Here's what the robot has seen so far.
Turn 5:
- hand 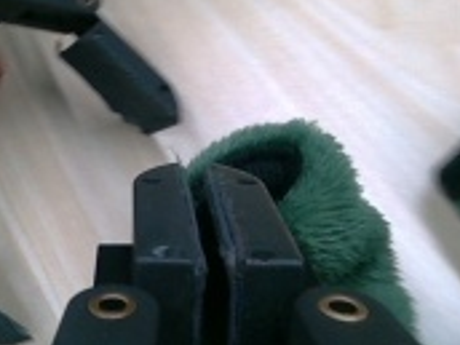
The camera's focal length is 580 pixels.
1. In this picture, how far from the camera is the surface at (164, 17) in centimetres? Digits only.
23.3
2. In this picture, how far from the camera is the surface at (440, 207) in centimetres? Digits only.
18.9
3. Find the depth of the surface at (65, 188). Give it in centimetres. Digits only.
19.2
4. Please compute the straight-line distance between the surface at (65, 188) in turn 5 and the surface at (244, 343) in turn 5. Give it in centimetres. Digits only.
12.9
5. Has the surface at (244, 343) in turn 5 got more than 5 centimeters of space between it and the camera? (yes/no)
Yes.
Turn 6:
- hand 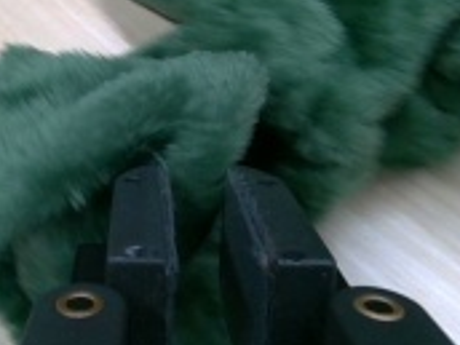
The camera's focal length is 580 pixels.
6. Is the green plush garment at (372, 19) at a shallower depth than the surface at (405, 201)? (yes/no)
Yes.
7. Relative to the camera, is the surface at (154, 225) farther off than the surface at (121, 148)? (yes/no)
No.
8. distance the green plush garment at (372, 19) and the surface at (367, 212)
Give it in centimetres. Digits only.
5.3
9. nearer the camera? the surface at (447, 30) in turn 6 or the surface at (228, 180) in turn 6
surface at (228, 180) in turn 6
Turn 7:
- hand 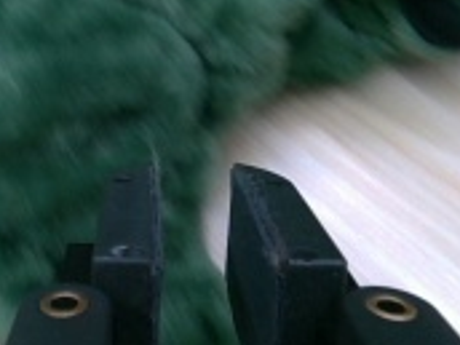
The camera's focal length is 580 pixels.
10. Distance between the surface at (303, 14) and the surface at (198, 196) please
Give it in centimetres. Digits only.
5.5
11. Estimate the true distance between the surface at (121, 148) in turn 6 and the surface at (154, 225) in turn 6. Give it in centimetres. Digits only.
2.6
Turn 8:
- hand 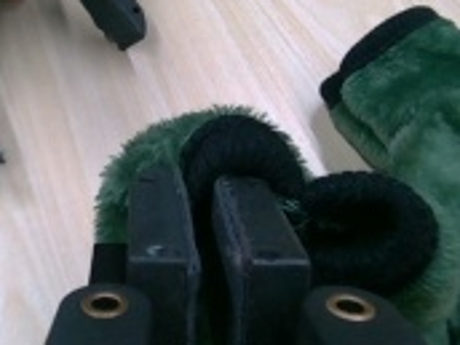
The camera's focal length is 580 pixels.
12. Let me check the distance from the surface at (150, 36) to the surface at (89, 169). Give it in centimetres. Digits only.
7.6
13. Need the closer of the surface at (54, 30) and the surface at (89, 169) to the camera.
surface at (89, 169)
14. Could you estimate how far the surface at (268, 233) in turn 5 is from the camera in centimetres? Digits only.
8.2
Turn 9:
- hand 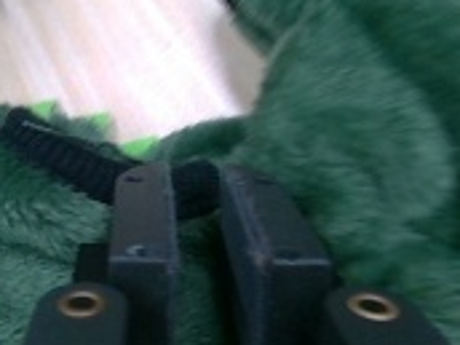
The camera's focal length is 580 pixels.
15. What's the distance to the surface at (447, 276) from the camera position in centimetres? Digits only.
9.7
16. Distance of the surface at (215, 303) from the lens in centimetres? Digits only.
9.3
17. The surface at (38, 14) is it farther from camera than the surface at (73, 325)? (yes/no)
Yes.
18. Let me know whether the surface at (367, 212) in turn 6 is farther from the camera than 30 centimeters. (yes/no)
No.
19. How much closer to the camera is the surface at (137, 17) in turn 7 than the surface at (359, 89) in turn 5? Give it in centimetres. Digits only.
6.8
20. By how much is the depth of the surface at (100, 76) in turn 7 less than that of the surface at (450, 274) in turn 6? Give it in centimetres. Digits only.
2.7
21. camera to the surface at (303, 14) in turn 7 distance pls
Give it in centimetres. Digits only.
15.8
